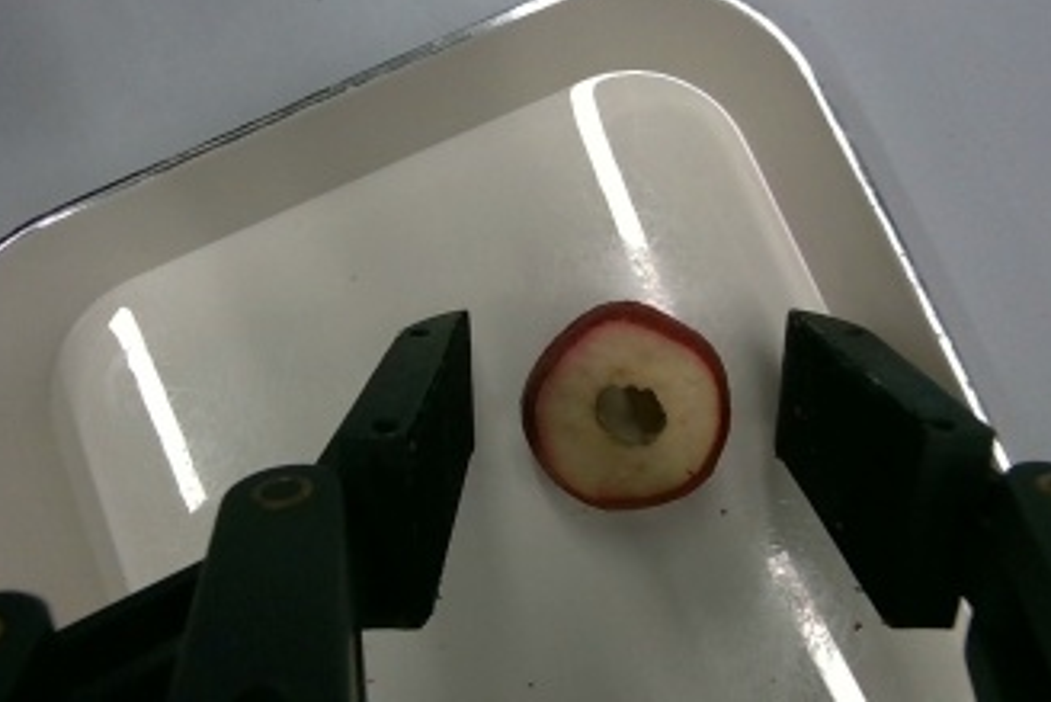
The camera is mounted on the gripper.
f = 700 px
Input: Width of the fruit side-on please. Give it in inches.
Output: 1.1 inches
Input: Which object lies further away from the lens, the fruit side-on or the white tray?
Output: the white tray
